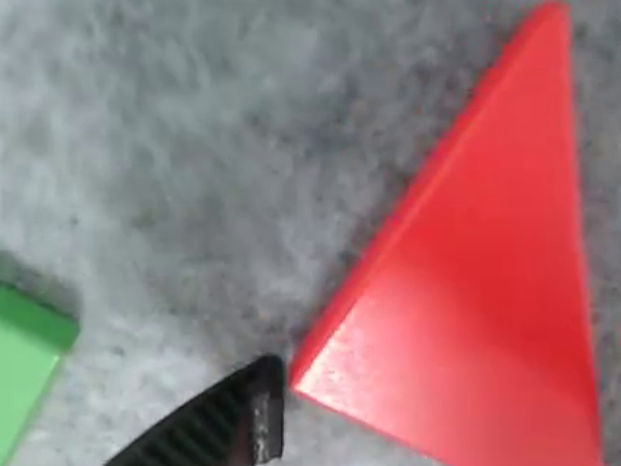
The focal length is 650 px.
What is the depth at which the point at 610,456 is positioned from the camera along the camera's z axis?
0.402ft

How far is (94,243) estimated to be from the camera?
107 millimetres

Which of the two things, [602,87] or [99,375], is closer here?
[602,87]

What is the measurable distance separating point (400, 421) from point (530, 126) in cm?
5.7

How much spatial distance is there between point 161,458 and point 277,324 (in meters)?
0.029

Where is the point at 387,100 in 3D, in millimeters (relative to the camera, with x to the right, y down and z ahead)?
(11, -19, 97)

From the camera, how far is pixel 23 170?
0.103m

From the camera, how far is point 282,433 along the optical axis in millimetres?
120

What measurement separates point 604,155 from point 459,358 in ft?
0.132

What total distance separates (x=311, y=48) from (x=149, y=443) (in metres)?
0.063

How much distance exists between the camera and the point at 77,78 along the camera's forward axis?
97mm

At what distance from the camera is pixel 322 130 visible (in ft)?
0.324

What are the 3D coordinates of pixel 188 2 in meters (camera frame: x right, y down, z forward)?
(-0.016, -0.031, 0.092)

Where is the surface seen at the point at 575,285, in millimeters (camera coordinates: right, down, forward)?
(43, 9, 105)

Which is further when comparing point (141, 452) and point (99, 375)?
point (99, 375)

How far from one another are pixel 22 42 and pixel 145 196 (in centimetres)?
2.7

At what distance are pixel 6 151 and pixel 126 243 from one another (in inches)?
0.87

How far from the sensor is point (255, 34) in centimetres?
9.3

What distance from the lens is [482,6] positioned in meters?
0.091

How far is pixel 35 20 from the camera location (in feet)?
0.307

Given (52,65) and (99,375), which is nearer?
(52,65)
